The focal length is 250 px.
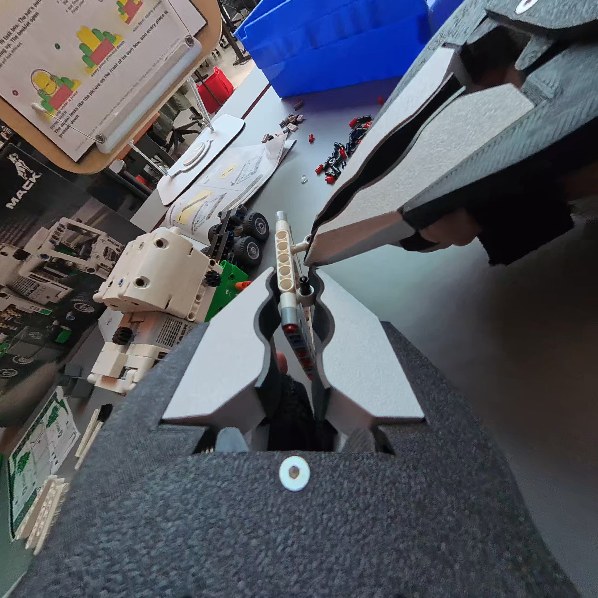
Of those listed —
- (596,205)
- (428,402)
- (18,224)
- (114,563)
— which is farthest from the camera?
(18,224)

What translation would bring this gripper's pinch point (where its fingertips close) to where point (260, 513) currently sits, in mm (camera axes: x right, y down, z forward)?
(-7, 52, -108)

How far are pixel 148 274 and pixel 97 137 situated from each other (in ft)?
1.140

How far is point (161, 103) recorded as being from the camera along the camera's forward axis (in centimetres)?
38.6

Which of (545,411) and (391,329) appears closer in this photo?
(391,329)

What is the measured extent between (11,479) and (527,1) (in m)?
0.600

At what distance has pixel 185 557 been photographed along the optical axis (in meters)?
0.040

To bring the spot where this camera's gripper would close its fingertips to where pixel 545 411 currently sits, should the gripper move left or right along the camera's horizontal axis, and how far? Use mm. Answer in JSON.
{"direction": "right", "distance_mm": 112}

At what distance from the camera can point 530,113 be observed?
0.065m

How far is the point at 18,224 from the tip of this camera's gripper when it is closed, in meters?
0.401

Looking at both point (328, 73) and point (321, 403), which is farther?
point (328, 73)

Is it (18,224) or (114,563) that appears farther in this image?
(18,224)

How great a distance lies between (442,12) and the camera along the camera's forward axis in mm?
230

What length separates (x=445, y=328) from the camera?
0.149 m

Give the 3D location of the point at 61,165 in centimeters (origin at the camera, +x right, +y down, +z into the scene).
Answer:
(-35.7, -20.0, 37.7)

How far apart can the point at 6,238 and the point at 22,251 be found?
0.020 m

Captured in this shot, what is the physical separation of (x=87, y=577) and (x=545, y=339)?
17.8 cm

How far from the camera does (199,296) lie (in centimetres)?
20.0

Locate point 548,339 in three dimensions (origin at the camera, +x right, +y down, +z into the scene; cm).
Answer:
(12.3, 2.0, 12.4)

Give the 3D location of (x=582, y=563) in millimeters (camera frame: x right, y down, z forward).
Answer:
(104, 97, 92)

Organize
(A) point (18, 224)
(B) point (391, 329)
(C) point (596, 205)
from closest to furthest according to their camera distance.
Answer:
(B) point (391, 329) < (C) point (596, 205) < (A) point (18, 224)

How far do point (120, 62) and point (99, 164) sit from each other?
0.144 metres

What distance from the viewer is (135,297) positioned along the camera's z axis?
16.3cm

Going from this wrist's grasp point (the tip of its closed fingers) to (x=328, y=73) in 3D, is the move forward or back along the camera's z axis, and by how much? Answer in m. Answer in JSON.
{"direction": "forward", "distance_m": 0.186}

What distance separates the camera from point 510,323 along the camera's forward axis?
0.443 feet

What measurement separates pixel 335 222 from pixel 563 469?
0.462 feet

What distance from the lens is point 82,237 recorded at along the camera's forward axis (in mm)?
366
